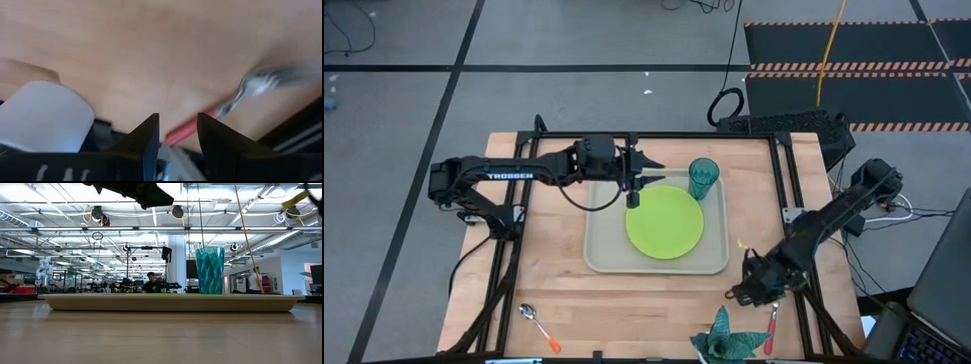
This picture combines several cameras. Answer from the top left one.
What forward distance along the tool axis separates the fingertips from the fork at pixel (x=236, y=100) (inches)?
2.2 inches more.
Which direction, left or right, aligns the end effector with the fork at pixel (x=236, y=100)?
Pretty sure it's right.
